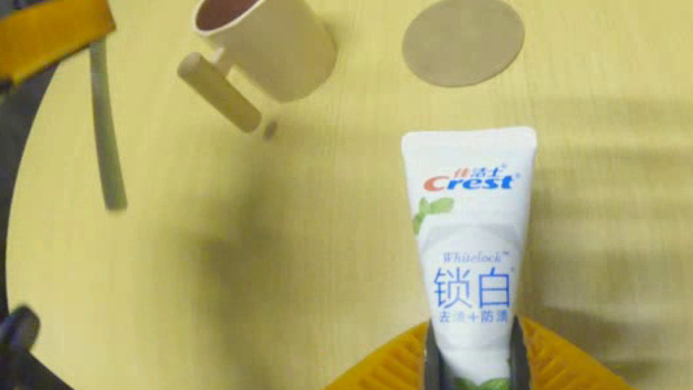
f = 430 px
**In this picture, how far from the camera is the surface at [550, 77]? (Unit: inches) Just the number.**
9.5

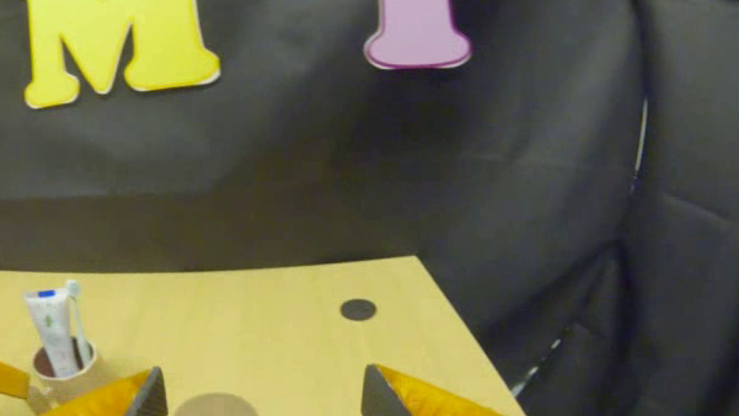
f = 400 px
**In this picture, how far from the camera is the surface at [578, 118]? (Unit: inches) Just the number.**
28.2

